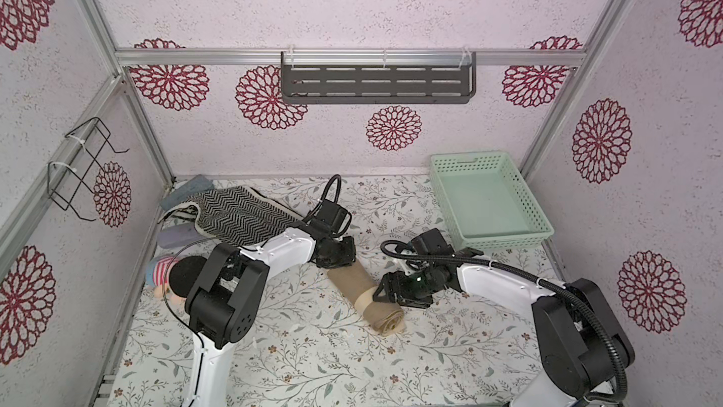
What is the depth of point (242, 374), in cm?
84.9
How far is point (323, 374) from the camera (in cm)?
84.8
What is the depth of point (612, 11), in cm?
85.4
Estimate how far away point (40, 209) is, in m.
0.69
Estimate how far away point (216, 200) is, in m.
1.13
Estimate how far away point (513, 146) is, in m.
1.20
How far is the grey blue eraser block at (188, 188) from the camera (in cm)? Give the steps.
Actual span ~ 14.6 cm
Edges: (166, 198), (210, 179)
Span in pixels = sqrt((210 - 166)**2 + (198 - 179)**2) = 48 px
Focal length ~ 370 px
Distance from the camera = focal length * actual span / span in pixels = 370 * 14.6 / 48 = 112.5 cm
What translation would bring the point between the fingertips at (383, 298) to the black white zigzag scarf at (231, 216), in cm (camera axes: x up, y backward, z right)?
19.8, -15.4, -40.9
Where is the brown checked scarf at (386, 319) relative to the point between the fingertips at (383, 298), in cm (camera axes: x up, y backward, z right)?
-3.4, 6.0, -0.1
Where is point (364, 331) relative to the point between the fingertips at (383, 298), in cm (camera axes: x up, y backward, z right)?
-8.1, 0.2, -4.5
